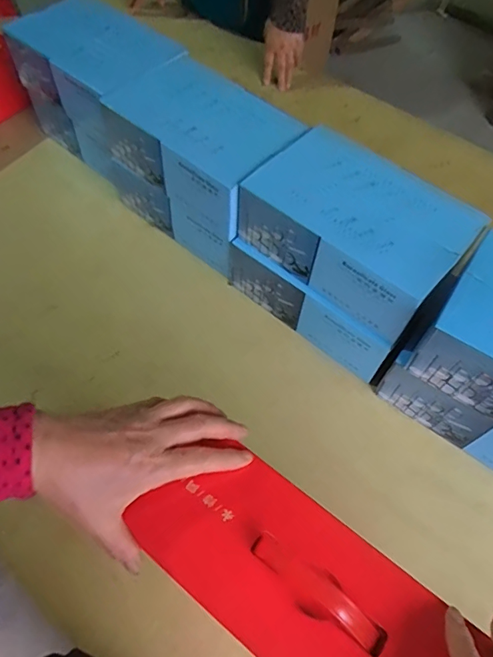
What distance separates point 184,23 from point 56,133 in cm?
52.7

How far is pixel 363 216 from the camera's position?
2.032 ft

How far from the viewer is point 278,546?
355 millimetres

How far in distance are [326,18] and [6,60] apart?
4.803 ft

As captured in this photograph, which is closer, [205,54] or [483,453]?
[483,453]

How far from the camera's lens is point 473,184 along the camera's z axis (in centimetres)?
102.3

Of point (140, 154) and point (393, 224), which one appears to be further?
point (140, 154)

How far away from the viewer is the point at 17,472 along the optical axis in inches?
12.13

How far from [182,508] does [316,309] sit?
1.335 ft

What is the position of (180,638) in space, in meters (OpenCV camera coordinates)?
(-0.080, 0.376, 0.554)

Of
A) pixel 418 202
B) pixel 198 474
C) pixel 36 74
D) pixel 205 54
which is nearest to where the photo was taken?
pixel 198 474

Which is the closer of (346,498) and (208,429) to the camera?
(208,429)

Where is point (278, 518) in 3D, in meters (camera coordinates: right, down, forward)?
(0.026, 0.153, 0.368)

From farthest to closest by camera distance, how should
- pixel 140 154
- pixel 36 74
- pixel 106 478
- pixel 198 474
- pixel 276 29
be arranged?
pixel 276 29 > pixel 36 74 > pixel 140 154 > pixel 198 474 > pixel 106 478

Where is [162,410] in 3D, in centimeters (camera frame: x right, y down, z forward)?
(-7.0, 6.8, 38.0)

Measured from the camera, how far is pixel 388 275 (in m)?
0.58

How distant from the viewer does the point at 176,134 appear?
0.70 m

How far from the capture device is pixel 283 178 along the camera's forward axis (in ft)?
2.12

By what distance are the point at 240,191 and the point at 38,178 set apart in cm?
49.4

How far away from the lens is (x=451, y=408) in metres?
0.63

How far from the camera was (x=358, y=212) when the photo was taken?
62.3 cm

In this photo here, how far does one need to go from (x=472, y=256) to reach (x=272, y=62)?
2.555 feet

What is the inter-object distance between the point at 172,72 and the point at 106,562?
2.537 feet
